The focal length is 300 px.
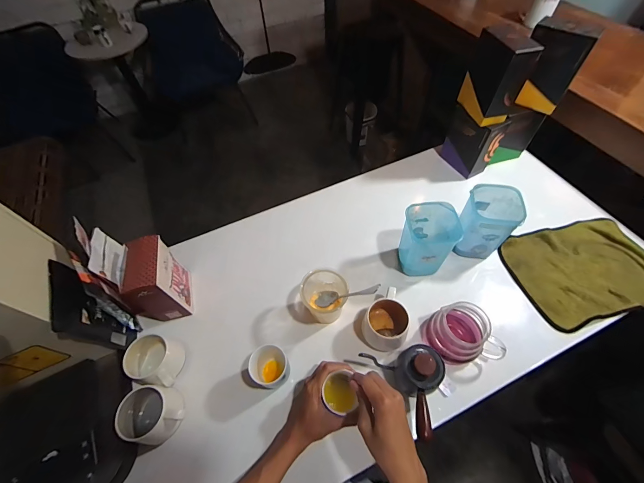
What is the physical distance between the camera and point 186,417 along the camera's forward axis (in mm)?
524

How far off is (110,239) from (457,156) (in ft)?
2.708

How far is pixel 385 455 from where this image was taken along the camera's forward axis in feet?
1.192

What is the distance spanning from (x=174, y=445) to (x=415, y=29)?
2.058 m

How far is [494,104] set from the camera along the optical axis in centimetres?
62.7

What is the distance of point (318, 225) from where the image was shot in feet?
2.544

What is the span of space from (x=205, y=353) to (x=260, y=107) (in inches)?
86.37

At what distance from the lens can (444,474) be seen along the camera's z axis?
1123mm

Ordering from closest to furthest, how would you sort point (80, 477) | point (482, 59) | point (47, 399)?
point (80, 477) < point (47, 399) < point (482, 59)

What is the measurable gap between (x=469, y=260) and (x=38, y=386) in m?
0.872

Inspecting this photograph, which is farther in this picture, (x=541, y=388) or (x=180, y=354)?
(x=541, y=388)

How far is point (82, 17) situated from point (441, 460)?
9.963 feet

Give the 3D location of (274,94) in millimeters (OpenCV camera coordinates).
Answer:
(-374, -1154, 2312)

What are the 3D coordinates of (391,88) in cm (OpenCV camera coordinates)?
(43.6, -95.9, 184.6)

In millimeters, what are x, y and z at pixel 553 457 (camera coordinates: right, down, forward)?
(808, 753, 1030)

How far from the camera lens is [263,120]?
235.1 centimetres

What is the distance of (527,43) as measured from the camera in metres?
0.542

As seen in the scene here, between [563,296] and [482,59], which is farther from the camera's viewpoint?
[482,59]

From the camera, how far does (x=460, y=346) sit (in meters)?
0.522

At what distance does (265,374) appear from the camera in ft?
1.764

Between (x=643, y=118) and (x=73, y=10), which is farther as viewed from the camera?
(x=73, y=10)

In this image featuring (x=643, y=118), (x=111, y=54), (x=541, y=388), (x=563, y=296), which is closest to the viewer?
(x=563, y=296)

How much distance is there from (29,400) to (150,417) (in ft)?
0.683
